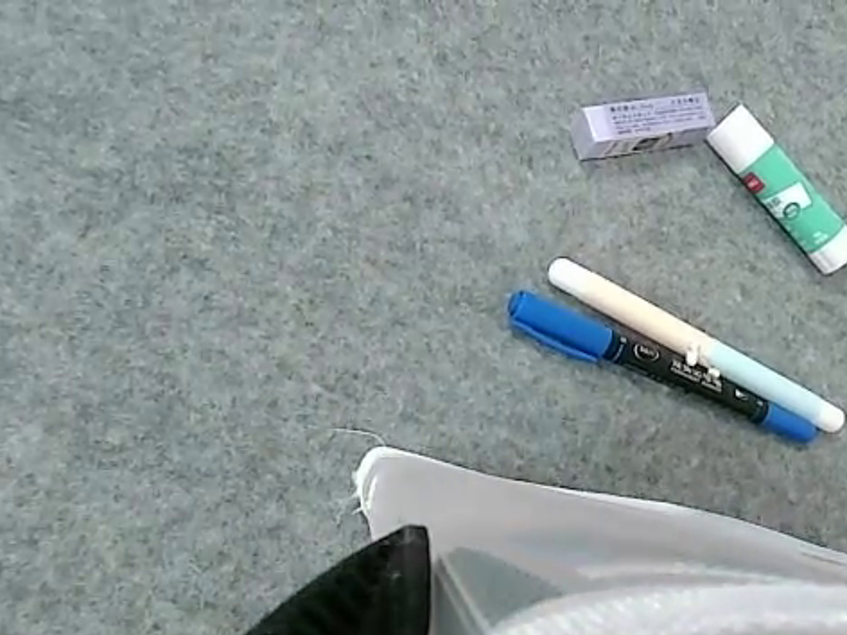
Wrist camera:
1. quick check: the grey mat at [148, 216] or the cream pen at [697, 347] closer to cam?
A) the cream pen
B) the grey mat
B
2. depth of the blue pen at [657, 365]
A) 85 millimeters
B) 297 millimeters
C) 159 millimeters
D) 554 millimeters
B
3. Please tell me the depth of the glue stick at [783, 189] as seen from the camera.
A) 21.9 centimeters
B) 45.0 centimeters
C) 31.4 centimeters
C
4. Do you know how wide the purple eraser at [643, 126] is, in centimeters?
1.9 centimeters.
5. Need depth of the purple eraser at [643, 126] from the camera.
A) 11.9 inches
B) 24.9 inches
A
